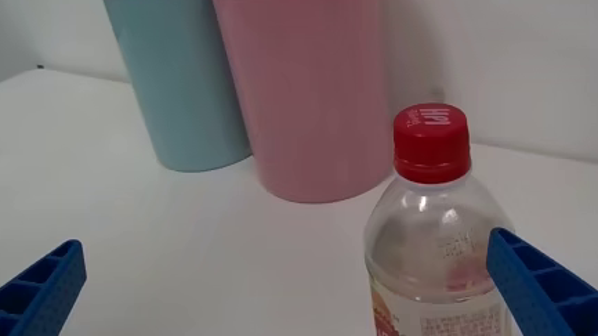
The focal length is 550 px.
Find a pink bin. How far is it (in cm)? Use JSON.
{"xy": [305, 51], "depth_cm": 47.1}
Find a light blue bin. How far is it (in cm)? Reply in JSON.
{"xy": [167, 32], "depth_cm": 56.1}
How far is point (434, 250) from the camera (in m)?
0.224
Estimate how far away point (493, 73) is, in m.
0.543
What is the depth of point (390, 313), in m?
0.245
